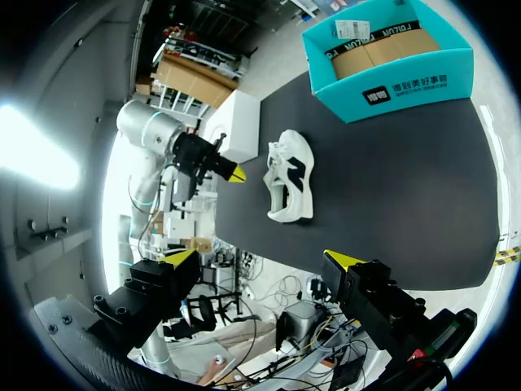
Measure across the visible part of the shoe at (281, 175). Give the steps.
Actual size ≈ 13.4 cm
Endpoints: (264, 175), (310, 176)
Apparent size = √((310 − 264)² + (176 − 175)²) = 46 px
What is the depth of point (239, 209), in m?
0.79
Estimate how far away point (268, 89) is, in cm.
219.8
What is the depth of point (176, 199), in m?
2.25
